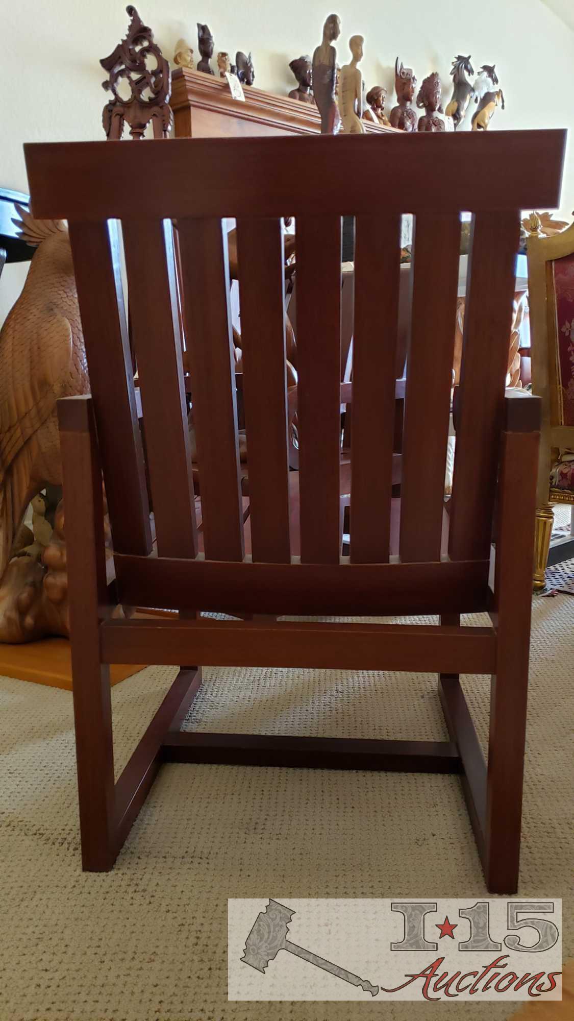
Lengthwise, the chair arm post at (87, 629) comes in at around 610 mm.
Regardless of how they appear in the image, the bigger of the chair top rail at (290, 194) and the chair back slat at (375, 385) is the chair top rail.
The camera sees the wooden armchair at (271, 564) at a depth of 1148 mm.
The width across the wooden armchair at (271, 564) works out to 589 mm.
The chair back slat at (375, 385) is approximately 48 mm in width.
